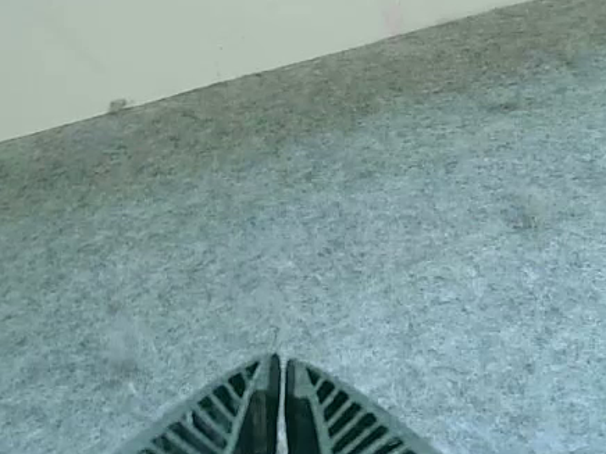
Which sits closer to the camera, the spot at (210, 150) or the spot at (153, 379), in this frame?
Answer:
The spot at (153, 379).
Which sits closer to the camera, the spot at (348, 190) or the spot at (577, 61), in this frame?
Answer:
The spot at (348, 190).
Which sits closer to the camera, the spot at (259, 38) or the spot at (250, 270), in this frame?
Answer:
The spot at (250, 270).
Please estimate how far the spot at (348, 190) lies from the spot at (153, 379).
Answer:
13.7 cm.
